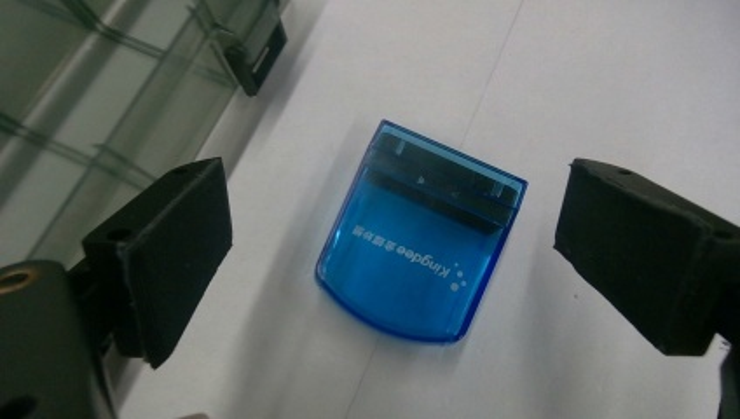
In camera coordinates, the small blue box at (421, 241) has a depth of 11.3cm.
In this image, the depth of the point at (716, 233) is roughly 6.0cm.
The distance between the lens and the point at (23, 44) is 12.5cm.
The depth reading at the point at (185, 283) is 7.6cm.
